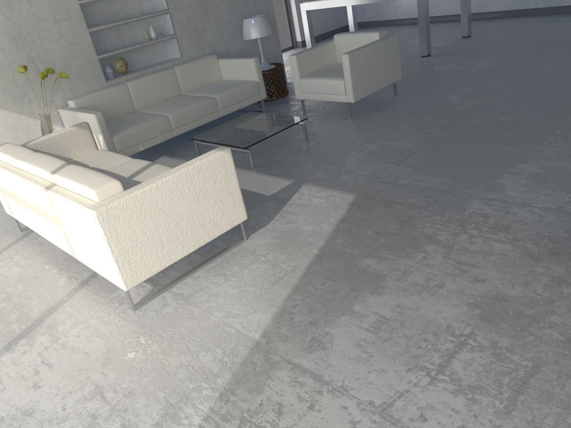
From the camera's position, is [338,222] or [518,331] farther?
[338,222]

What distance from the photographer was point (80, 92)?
4781mm

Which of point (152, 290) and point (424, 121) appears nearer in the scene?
point (152, 290)

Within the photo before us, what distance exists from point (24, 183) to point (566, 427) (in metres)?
2.84

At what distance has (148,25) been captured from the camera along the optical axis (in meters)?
5.34

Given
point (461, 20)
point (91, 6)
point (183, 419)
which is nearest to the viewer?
point (183, 419)

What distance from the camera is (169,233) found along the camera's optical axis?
2.48m

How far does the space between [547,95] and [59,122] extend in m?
4.41

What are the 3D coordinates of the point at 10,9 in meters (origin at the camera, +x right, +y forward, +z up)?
(-2.35, 4.24, 1.75)

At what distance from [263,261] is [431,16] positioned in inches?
293

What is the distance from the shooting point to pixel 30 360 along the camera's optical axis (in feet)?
7.53

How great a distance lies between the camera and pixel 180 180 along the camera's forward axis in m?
2.46

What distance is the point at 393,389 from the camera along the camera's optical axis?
1755mm

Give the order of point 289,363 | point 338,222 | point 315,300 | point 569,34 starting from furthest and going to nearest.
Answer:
point 569,34, point 338,222, point 315,300, point 289,363

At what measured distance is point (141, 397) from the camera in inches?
76.8

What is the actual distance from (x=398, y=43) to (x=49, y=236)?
3.60 metres

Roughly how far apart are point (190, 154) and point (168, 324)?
251cm

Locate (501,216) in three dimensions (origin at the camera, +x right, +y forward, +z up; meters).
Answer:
(1.15, 2.64, -0.01)

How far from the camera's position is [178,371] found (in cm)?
204

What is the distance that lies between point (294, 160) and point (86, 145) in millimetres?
1640

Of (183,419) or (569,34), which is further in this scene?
(569,34)

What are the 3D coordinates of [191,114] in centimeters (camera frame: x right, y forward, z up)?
(-90, 472, 95)

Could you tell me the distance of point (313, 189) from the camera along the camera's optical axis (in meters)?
3.40
